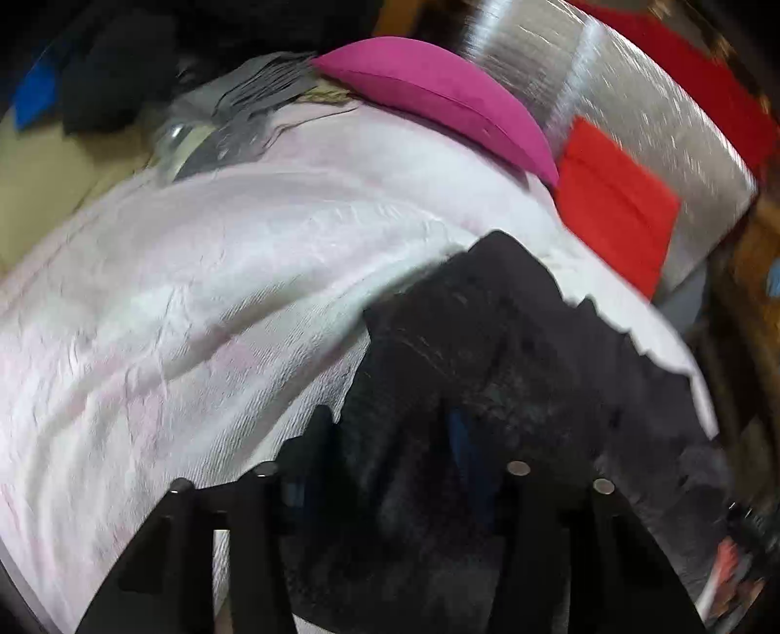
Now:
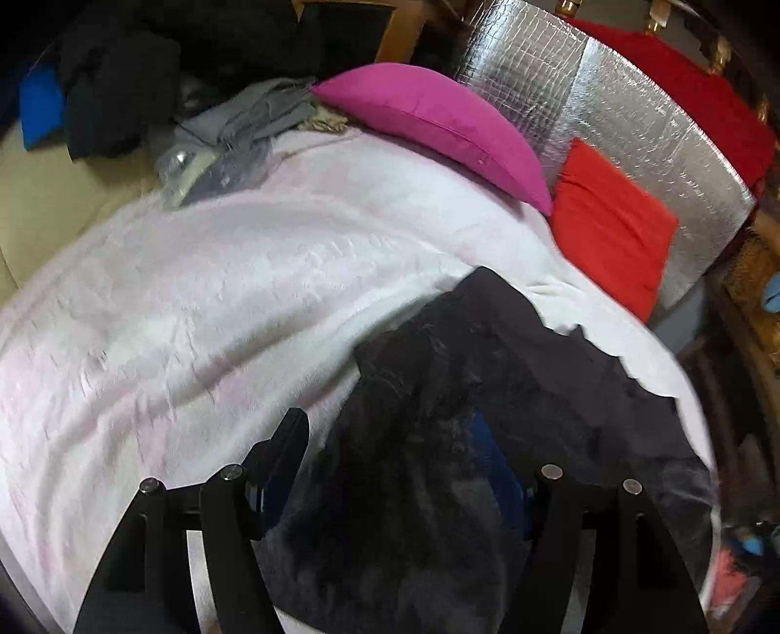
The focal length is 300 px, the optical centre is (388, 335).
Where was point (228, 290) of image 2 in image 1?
[226, 257]
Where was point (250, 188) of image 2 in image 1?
[248, 161]
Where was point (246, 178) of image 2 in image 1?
[244, 151]
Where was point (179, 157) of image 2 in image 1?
[174, 131]
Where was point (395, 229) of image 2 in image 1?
[399, 199]
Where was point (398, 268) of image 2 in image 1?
[405, 235]
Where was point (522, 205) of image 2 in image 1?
[528, 178]
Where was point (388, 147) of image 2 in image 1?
[390, 119]
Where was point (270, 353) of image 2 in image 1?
[272, 319]
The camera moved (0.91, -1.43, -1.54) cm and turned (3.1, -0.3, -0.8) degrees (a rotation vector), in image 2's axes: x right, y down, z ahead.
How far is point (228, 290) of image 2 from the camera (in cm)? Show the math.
In image 1: (226, 257)
Lens distortion: too large to triangulate
Estimated depth: about 23.0 cm
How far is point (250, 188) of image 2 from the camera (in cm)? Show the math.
In image 1: (248, 161)
Lens distortion: too large to triangulate
Estimated depth: about 36.7 cm
